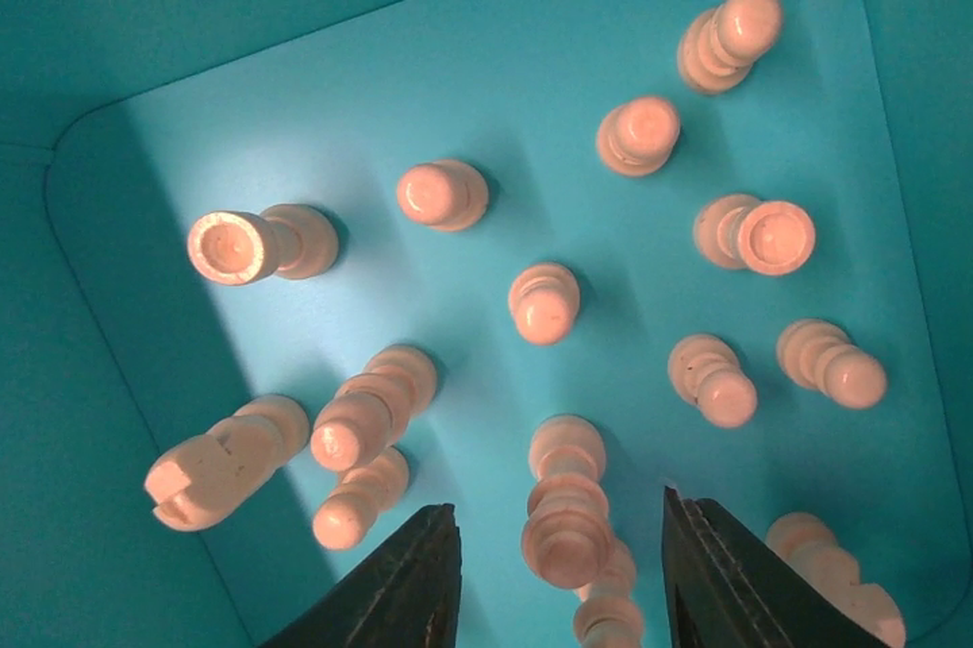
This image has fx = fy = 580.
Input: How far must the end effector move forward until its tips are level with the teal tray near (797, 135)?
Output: It's 6.0 centimeters.
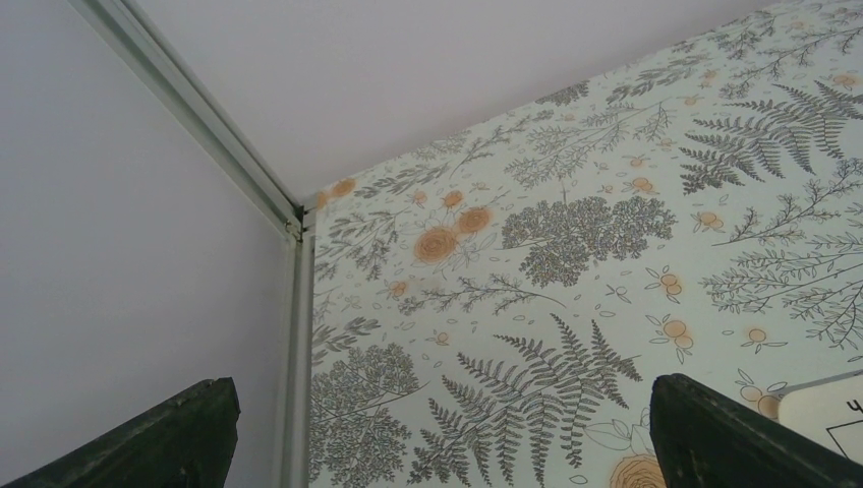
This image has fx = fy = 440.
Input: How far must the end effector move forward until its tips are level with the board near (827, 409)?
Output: It's 9.6 centimeters.
